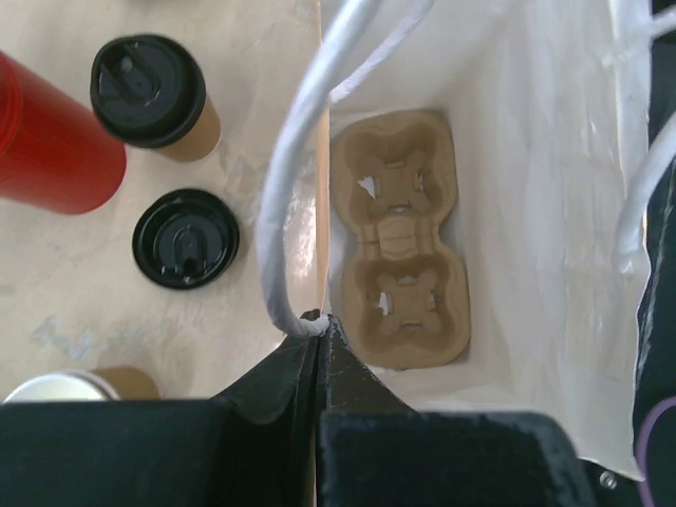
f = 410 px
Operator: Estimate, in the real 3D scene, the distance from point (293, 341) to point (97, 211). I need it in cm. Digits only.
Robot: 37.9
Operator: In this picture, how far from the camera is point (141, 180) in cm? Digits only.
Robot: 40.6
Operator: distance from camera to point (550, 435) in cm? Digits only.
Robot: 3.2
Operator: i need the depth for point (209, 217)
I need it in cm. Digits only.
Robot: 37.5
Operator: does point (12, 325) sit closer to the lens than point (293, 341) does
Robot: nope
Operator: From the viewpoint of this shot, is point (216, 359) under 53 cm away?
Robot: yep
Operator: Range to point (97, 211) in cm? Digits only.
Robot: 40.4
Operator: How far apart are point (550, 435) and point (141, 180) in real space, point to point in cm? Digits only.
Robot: 44.2
